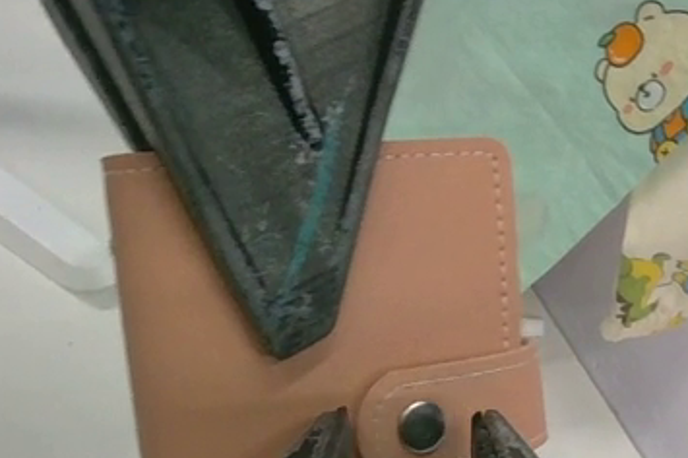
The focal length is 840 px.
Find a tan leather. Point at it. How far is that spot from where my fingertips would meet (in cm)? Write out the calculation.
Where the fingertips would meet: pixel (409, 425), depth ≈ 15.0 cm
Tan leather: pixel (425, 342), depth ≈ 15.8 cm
Ahead = object depth − fingertip depth = 15.8 − 15.0 = 0.8 cm
Right of the fingertips ≈ 0.3 cm
Down from the fingertips ≈ -1.5 cm
Distance = √(ahead² + right² + down²) = √(0.8² + 0.3² + (-1.5)²) = 1.7 cm
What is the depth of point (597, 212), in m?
0.524
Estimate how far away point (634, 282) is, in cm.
54.6
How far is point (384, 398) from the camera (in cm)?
15.2
